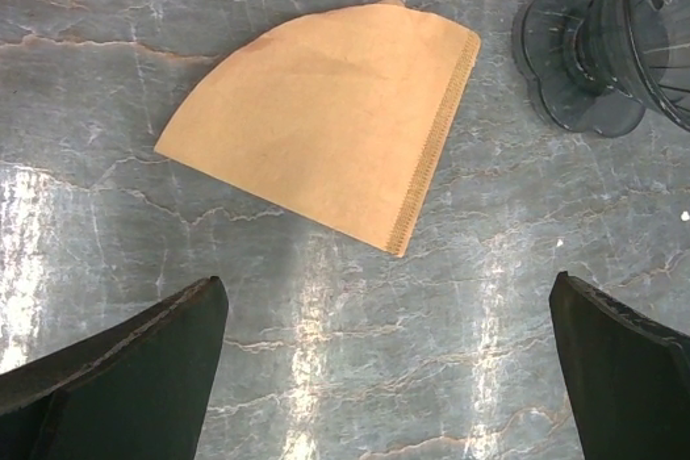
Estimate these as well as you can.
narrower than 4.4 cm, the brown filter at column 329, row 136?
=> No.
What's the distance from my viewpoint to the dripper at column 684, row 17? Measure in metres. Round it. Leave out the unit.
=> 0.28
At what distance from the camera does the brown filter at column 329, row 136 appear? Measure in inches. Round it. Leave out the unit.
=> 10
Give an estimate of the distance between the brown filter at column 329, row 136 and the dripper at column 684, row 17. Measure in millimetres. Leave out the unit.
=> 188
